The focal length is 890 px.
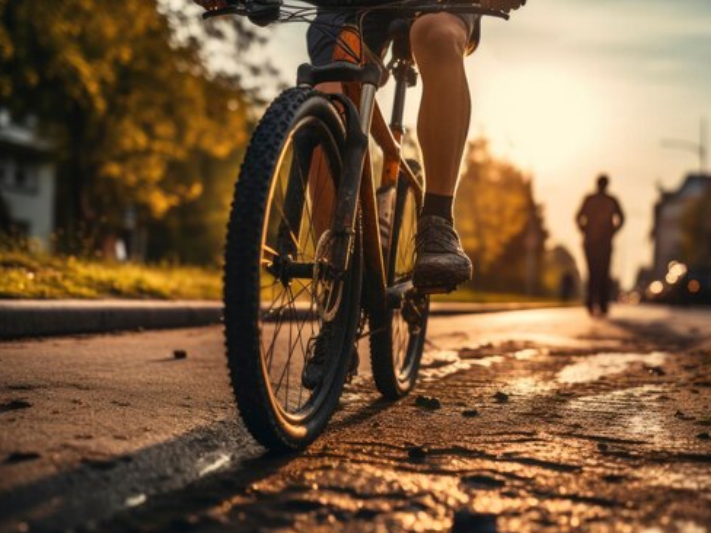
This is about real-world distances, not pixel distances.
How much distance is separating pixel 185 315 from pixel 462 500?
18.8 ft

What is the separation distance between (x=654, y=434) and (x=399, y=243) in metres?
1.40

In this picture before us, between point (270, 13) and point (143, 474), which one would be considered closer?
point (143, 474)

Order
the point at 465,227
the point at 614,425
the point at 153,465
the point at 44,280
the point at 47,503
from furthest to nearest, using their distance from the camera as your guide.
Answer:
the point at 465,227 → the point at 44,280 → the point at 614,425 → the point at 153,465 → the point at 47,503

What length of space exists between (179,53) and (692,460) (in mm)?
21600

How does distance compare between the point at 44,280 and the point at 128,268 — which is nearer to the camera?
the point at 44,280

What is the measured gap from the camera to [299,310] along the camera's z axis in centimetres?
262

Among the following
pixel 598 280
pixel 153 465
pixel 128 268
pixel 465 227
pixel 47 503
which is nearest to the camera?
pixel 47 503

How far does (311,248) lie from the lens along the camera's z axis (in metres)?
2.65

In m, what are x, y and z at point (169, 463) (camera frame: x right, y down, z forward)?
(-0.41, 0.44, 1.97)

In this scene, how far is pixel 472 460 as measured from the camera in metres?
2.12

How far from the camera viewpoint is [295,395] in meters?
2.67

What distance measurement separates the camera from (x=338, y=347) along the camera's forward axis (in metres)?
2.79

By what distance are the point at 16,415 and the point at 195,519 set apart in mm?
970

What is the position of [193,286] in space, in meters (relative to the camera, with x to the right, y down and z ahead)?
(-1.81, 0.22, 10.01)

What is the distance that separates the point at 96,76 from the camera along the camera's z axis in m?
18.2

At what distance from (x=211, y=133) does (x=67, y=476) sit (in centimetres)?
2315

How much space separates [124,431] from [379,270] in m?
1.11

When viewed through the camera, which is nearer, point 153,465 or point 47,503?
point 47,503

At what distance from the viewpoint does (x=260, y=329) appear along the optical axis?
2095mm

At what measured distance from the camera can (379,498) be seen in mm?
1758

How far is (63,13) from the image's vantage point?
1662cm

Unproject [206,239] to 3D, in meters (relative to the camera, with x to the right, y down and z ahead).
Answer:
(-7.25, -1.31, 43.56)
